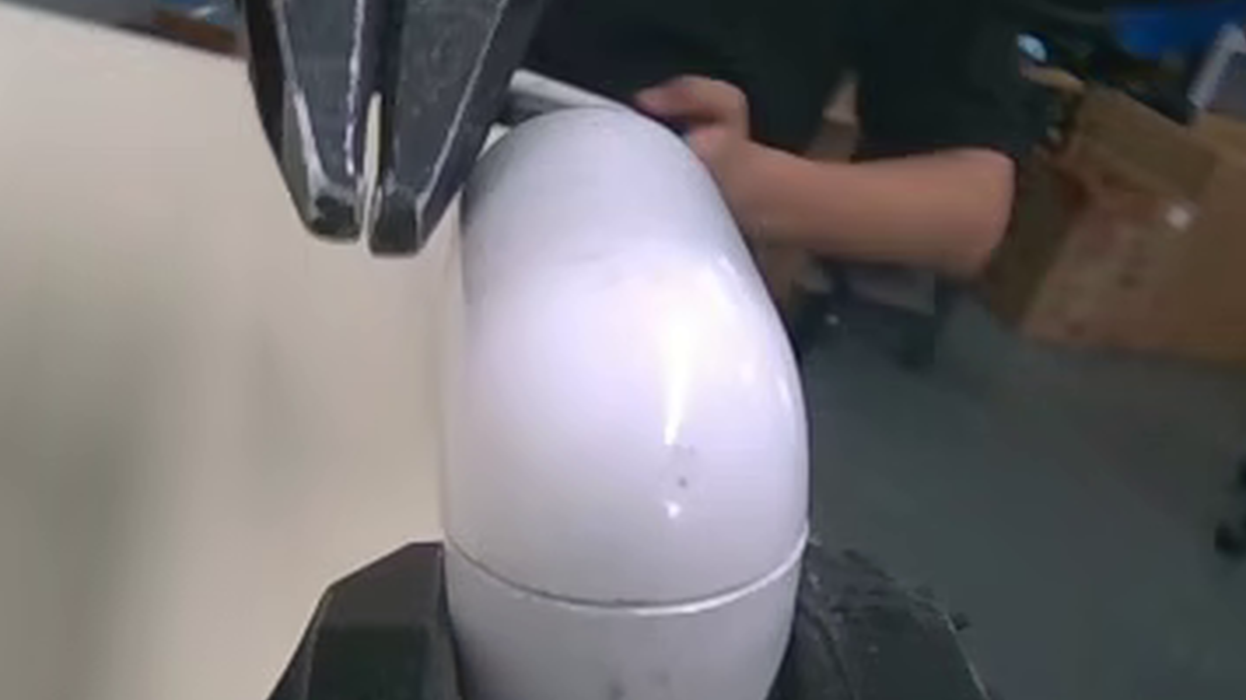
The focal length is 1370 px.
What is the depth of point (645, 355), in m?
0.070
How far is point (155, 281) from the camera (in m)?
0.353
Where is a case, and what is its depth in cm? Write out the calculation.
Position in the image: (628, 544)
Edges: (442, 509), (806, 509)
Size in the image = 806 - 442 = 364 px
Actual size: about 2.0 cm
Distance from the camera = focal length * actual size / size in the image = 1370 * 2.0 / 364 = 7.5 cm
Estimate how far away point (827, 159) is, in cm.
87.3
